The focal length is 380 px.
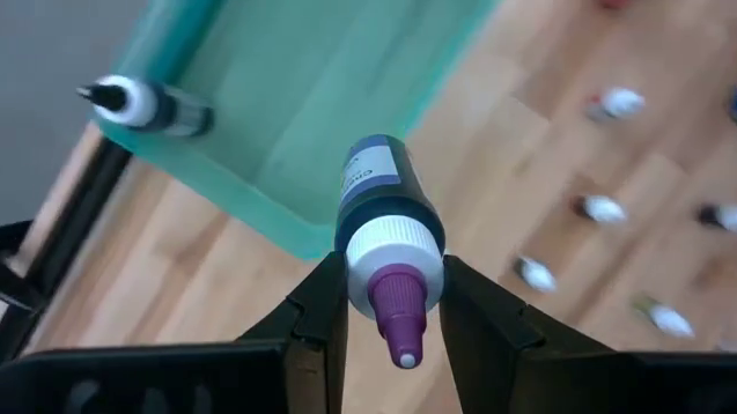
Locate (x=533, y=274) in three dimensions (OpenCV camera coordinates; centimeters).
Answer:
(13.2, 5.4, 29.6)

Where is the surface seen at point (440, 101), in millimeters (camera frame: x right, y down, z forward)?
(59, -87, 309)

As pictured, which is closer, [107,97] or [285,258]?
[107,97]

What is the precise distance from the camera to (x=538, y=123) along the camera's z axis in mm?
310

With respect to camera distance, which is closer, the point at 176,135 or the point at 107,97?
the point at 107,97

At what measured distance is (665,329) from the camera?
29.8 centimetres

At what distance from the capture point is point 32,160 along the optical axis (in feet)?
3.283

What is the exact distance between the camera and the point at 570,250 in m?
0.324

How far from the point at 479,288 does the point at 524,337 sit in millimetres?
20

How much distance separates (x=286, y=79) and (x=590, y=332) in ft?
1.137

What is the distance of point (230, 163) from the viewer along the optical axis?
31.7cm

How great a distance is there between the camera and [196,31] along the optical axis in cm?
29.4

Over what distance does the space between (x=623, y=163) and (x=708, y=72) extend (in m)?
0.099

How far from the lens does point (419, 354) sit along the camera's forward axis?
0.079 meters

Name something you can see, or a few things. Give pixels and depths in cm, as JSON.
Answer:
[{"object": "purple-capped bottle", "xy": [389, 224], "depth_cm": 10.0}]

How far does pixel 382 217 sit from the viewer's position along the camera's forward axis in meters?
0.103

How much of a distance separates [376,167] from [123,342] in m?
0.338
